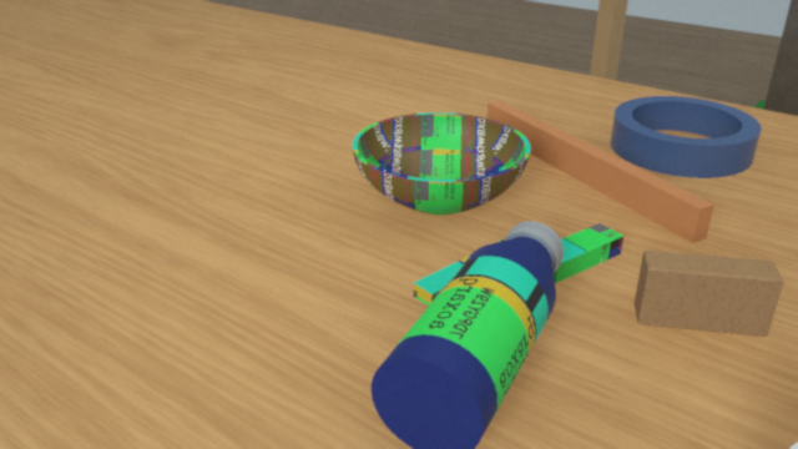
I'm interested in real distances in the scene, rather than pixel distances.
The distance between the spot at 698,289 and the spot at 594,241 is 7.0 cm.
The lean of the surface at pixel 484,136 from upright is 25°.
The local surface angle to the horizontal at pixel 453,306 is 13°.
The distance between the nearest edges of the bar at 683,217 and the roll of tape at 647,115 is 4.0 cm.
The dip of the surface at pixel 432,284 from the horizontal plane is 1°.
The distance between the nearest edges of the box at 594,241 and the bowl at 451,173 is 4.5 cm.
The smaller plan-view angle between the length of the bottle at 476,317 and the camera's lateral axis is 63°.
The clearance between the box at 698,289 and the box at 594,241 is 3.5 cm.
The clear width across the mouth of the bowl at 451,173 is 10.4 cm.
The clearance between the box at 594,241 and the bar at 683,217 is 4.6 cm.
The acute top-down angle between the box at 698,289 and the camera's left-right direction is 10°.
